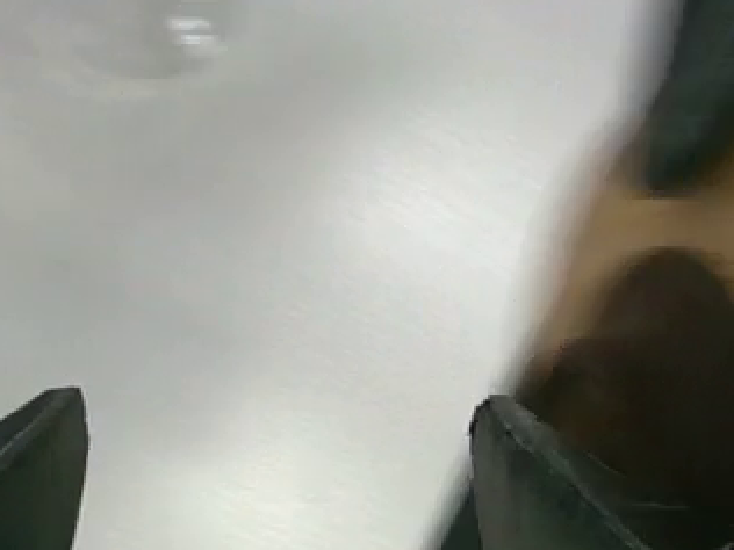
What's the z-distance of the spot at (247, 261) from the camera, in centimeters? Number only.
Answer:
40.5
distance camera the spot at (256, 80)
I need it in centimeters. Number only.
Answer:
41.3
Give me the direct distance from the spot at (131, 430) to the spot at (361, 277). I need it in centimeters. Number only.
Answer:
12.5
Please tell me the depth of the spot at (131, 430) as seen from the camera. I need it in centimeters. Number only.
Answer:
38.2
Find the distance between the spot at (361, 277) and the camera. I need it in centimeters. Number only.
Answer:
42.1
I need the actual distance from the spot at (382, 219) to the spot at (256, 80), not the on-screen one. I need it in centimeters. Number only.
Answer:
8.6
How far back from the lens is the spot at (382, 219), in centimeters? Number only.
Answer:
42.7
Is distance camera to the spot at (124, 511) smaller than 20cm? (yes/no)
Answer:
No
